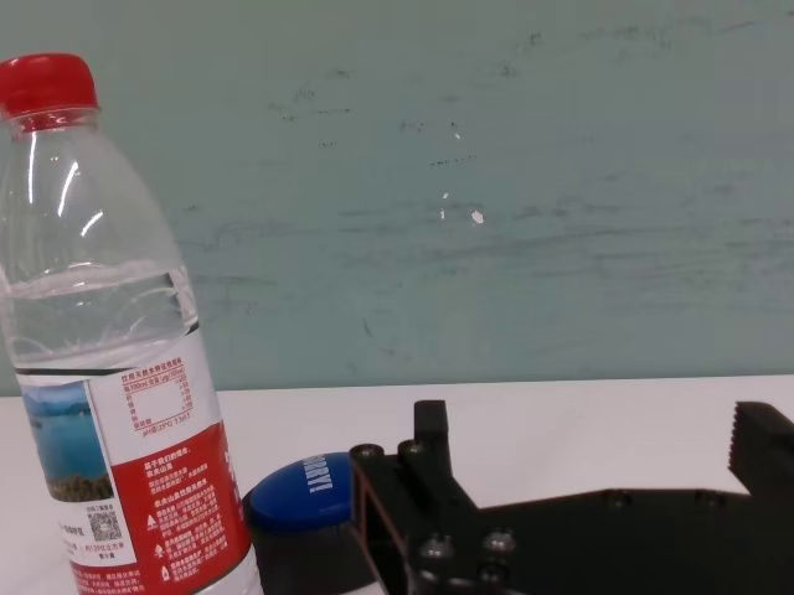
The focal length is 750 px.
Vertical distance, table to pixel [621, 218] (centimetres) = 11.0
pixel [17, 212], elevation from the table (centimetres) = 18.1
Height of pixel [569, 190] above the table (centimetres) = 13.3
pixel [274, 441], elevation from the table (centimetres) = 0.0
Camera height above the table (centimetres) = 18.1
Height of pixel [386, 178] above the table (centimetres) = 16.0
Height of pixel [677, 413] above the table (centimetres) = 0.0
